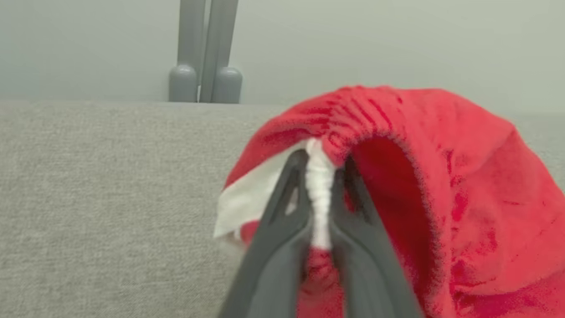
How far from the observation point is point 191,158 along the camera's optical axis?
282mm

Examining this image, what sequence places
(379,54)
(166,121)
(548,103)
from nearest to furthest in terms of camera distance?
(166,121), (379,54), (548,103)

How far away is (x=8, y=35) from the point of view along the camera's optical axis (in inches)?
20.76

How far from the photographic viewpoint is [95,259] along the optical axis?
8.29 inches

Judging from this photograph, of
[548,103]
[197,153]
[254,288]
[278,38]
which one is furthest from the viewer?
[548,103]

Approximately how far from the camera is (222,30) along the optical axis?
23.40 inches

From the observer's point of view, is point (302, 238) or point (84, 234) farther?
point (84, 234)

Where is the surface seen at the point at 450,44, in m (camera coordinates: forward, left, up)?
(0.717, -0.307, 0.209)

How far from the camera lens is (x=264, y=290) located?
0.066 m

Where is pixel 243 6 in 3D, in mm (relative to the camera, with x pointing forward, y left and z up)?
(576, 54, 219)

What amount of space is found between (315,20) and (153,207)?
465 mm

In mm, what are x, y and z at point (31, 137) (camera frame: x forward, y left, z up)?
(270, 162, 14)

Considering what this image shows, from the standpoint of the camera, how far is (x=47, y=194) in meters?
0.235

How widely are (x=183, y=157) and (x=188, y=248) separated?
7.6 cm

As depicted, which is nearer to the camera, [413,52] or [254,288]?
[254,288]

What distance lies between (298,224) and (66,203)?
198 millimetres

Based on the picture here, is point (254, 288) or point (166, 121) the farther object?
point (166, 121)

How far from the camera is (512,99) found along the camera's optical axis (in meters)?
0.864

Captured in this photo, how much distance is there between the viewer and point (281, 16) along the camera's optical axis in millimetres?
600

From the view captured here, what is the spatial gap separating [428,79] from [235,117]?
0.543 m

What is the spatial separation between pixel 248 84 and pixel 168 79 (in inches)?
4.92

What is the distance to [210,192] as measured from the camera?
0.853ft

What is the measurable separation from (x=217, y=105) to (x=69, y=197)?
0.149 m
